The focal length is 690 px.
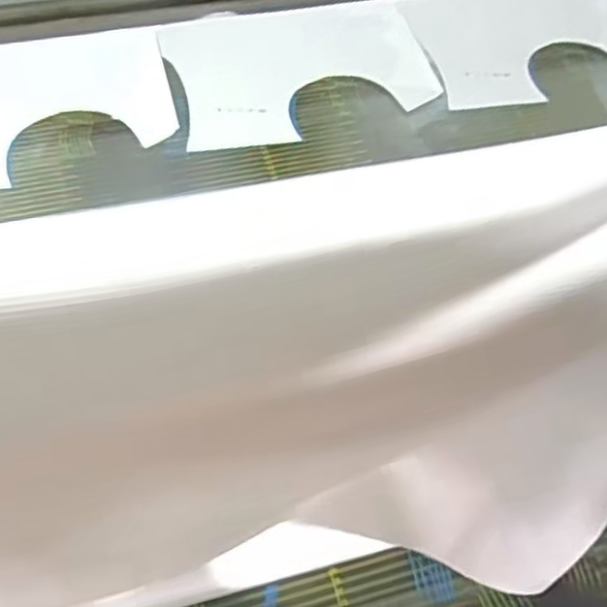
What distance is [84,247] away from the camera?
15.25 inches

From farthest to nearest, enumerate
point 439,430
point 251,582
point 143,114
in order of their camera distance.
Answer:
point 143,114, point 251,582, point 439,430

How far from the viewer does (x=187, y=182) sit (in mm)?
964

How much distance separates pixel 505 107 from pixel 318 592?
31.12 inches

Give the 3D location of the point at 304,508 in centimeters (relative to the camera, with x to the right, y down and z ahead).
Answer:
(0.1, 14.9, 49.9)

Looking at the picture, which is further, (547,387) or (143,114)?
(143,114)

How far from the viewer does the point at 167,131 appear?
101.4 cm

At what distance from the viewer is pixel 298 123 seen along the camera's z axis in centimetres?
104.4

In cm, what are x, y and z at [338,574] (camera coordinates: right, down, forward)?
(3.4, 26.2, 66.6)

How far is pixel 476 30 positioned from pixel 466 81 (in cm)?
15.0

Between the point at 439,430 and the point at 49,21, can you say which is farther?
the point at 49,21

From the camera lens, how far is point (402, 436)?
0.473 metres

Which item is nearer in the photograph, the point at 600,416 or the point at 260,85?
the point at 600,416

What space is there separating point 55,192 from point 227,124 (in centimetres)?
26.8

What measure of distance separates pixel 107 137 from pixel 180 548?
2.272 ft

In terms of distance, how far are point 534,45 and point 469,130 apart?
10.10 inches

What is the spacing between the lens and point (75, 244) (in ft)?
1.264

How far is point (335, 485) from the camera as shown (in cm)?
49.4

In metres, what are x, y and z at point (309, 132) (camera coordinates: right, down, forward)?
(0.009, -0.253, 1.036)

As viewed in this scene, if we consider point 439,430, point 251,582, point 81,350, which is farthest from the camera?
point 251,582

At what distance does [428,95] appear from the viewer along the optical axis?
3.628ft

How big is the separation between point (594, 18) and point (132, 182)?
87.0 centimetres

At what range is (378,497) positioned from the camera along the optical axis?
502 millimetres
